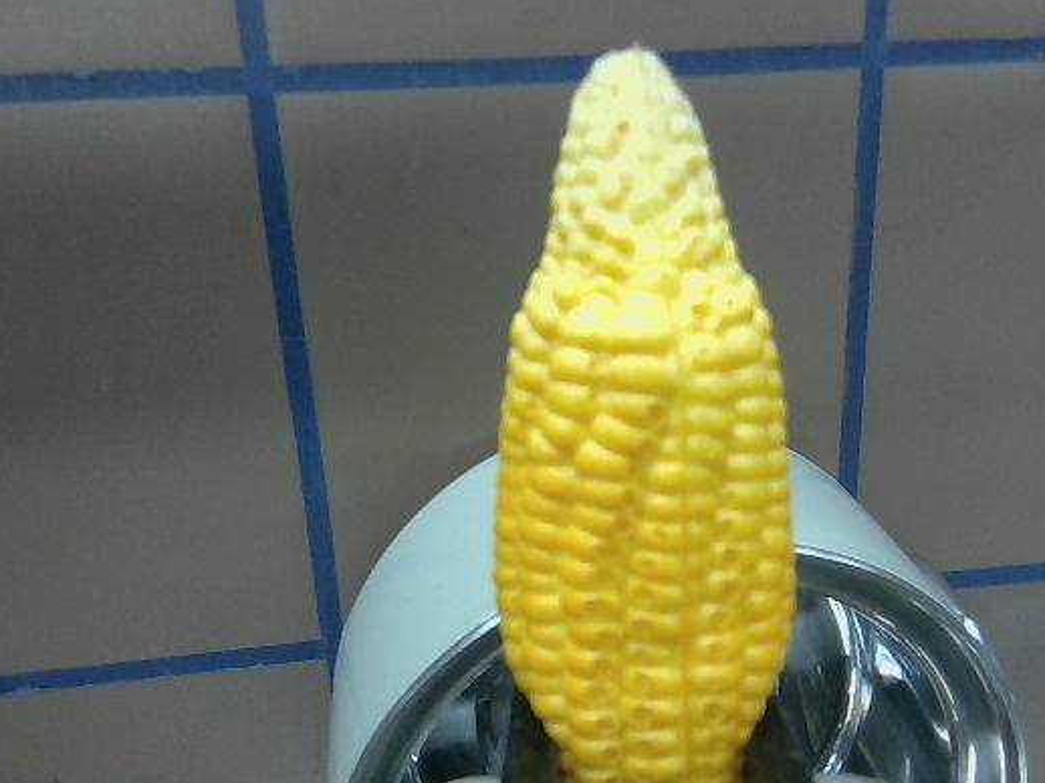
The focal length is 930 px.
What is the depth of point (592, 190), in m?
0.12
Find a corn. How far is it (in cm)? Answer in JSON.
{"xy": [644, 572], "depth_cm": 12.4}
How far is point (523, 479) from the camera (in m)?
0.13
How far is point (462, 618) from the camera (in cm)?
28.5
